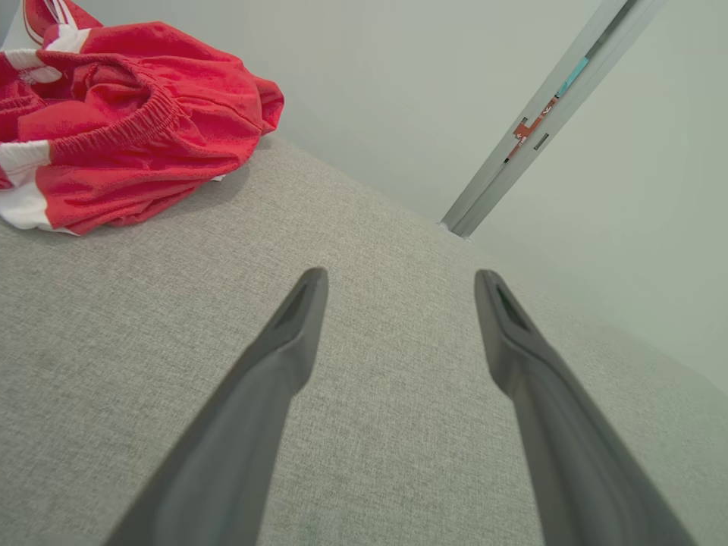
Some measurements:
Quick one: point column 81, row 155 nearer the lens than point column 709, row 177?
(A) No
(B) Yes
B
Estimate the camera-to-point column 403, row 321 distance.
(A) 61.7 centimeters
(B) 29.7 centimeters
B
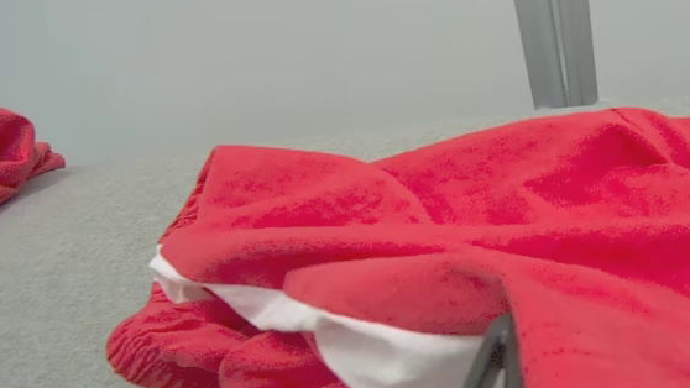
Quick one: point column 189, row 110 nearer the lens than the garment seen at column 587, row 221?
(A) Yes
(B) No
B
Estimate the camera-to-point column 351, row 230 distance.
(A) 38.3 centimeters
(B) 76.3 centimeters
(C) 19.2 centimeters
C
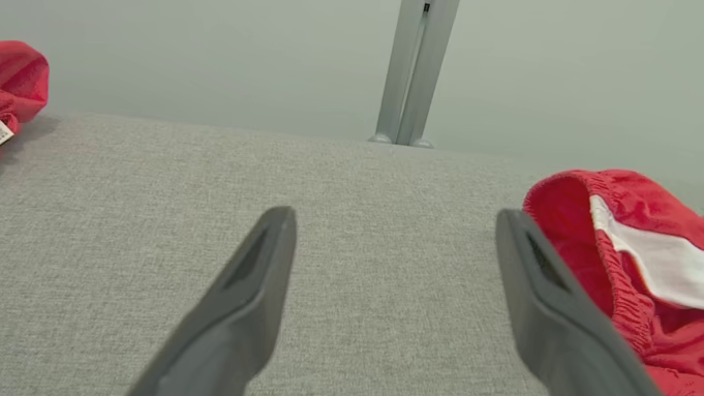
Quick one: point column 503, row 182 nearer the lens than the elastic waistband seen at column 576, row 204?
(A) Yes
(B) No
B
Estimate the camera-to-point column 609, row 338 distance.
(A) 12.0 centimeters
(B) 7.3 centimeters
B
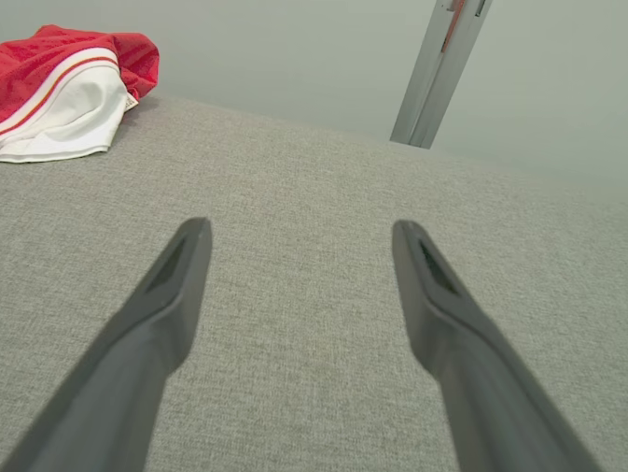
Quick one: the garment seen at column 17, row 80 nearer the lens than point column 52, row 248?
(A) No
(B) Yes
A
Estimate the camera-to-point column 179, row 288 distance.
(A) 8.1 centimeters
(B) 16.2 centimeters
A
